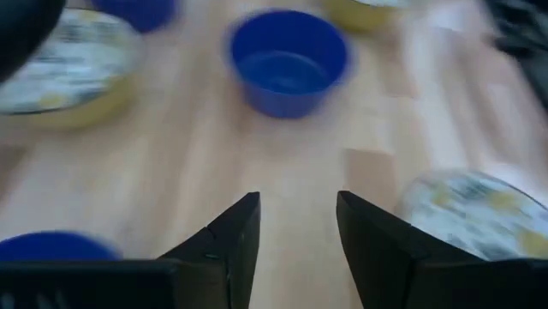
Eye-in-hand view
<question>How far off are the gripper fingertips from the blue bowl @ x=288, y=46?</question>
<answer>9.4 inches</answer>
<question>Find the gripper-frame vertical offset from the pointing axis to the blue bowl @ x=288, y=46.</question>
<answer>2.6 inches up</answer>
